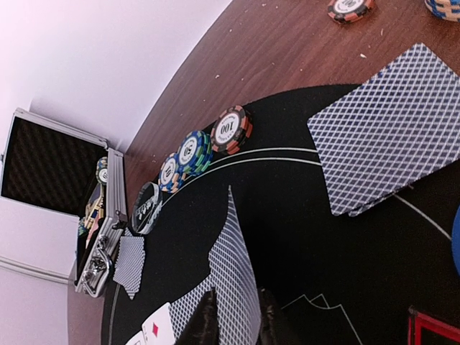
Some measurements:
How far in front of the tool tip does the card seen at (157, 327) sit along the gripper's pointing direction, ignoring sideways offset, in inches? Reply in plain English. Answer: About 1.8 inches, forward only.
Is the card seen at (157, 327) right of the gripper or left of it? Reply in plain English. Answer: Left, I think.
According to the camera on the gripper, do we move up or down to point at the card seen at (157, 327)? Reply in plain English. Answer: Looks like down.
